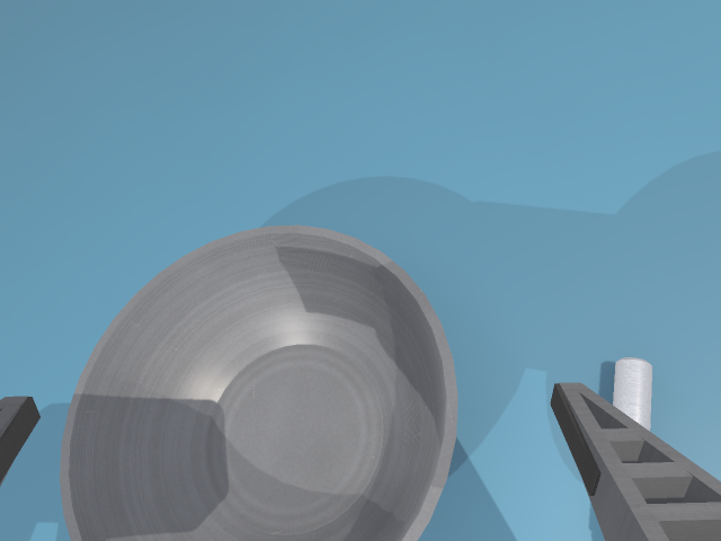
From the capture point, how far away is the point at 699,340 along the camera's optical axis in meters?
0.182

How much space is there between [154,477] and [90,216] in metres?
0.143

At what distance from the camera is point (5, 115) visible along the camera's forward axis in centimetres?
33.4

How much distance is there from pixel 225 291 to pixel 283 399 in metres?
0.044

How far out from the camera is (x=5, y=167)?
0.311 meters

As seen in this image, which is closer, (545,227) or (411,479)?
(411,479)

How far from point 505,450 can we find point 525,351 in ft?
0.111

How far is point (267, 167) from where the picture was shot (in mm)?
263

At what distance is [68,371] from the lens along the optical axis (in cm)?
23.7

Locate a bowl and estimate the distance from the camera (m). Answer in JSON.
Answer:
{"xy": [264, 400], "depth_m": 0.205}

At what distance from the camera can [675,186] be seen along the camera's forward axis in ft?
0.685

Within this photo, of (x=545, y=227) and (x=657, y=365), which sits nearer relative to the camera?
(x=657, y=365)

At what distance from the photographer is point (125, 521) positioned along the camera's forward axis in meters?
0.173

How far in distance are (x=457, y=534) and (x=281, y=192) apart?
0.155 meters

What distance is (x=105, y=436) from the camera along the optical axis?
184 millimetres

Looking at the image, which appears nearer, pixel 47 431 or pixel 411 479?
pixel 411 479

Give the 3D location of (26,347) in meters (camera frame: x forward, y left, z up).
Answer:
(0.249, 0.145, -0.034)

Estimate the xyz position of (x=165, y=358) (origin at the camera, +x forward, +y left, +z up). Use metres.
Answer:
(0.203, 0.069, -0.031)
